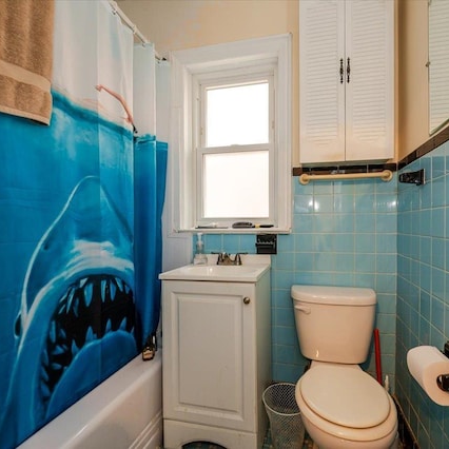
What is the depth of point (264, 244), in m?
1.602
